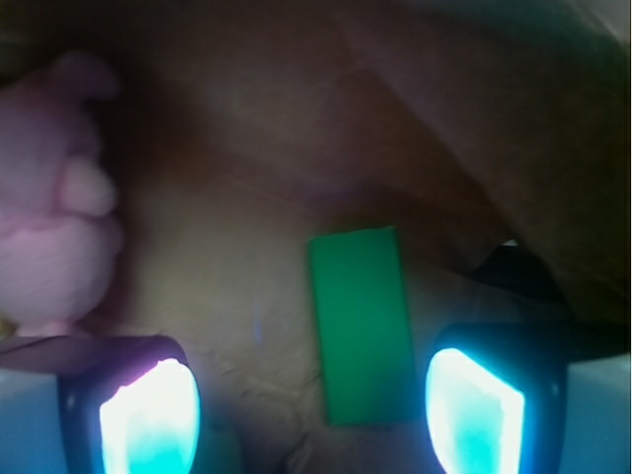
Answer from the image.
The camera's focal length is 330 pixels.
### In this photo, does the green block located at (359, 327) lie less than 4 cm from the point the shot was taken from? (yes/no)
No

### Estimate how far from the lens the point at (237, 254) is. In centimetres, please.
That's 11.7 cm.

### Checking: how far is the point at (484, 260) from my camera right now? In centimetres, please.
I'd estimate 11.8 cm.

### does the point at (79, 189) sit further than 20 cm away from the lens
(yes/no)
No

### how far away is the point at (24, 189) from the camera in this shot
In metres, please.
0.069 m or so.

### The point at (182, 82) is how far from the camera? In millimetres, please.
I'd say 106 mm.

